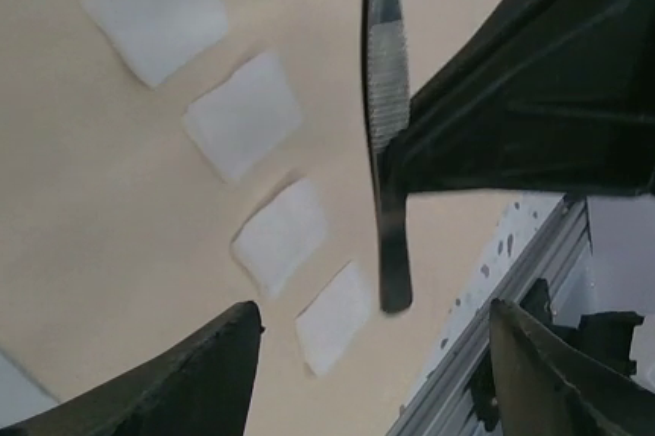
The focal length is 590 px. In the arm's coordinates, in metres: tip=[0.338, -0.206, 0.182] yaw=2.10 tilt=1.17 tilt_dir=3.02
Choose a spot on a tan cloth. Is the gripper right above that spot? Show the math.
Tan cloth: pixel (75, 225)
Going straight down, the gripper lands at: (47, 260)
Error right in the picture ≈ 0.011 m
Error up in the picture ≈ 0.015 m
Picture right, in the arm's axes = (cos(yaw), sin(yaw)) = (cos(2.10), sin(2.10)) = (-0.505, 0.863)
Picture up, in the arm's axes = (-sin(yaw), cos(yaw)) = (-0.863, -0.505)
Move = error right × picture right + error up × picture up = 0.011 × (-0.505, 0.863) + 0.015 × (-0.863, -0.505) = (-0.018, 0.002) m
Goal = tip + move = (0.338, -0.206) + (-0.018, 0.002) = (0.320, -0.204) m
Distance to move = √((-0.018)² + 0.002²) = 0.018 m
Lined up (within 0.02 m)? 0.018 < 0.02, so yes
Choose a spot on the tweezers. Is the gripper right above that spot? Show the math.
Tweezers: pixel (383, 23)
Going straight down, the gripper lands at: (47, 260)
Error right in the picture ≈ -0.011 m, ignoring height (the point only appears right of the landing spot because of the viewpoint)
Error up in the picture ≈ 0.066 m
Picture right, in the arm's axes = (cos(yaw), sin(yaw)) = (cos(2.10), sin(2.10)) = (-0.505, 0.863)
Picture up, in the arm's axes = (-sin(yaw), cos(yaw)) = (-0.863, -0.505)
Move = error right × picture right + error up × picture up = -0.011 × (-0.505, 0.863) + 0.066 × (-0.863, -0.505) = (-0.051, -0.043) m
Goal = tip + move = (0.338, -0.206) + (-0.051, -0.043) = (0.287, -0.249) m
Distance to move = √((-0.051)² + (-0.043)²) = 0.067 m
Lined up (within 0.02 m)? 0.067 ≥ 0.02, so no
